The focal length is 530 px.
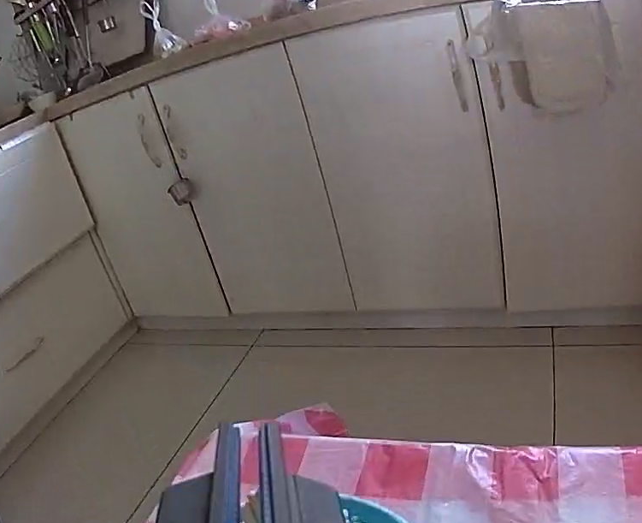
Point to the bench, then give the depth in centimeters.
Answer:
(593,510), 31.6 centimeters

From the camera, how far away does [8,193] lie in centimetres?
114.1

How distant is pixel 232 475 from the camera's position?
0.096 m

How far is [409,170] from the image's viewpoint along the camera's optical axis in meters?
1.081

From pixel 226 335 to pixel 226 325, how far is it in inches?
1.11

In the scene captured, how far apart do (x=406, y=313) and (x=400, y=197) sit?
303 millimetres

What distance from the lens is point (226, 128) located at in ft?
3.829

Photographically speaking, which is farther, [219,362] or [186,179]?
[219,362]

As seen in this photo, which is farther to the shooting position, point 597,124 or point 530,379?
point 530,379

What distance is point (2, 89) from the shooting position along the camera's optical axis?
1.677 metres

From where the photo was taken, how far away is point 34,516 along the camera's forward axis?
968 millimetres

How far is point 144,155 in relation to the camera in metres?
1.265

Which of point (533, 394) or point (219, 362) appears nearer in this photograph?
point (533, 394)

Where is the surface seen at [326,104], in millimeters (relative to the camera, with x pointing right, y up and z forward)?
(16, 329, 1069)

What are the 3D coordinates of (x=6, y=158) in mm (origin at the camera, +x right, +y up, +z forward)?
(-775, 277, 1134)

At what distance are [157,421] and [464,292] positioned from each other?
2.615 feet

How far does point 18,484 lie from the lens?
1.074 metres

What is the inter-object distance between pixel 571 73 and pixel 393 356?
75.4cm
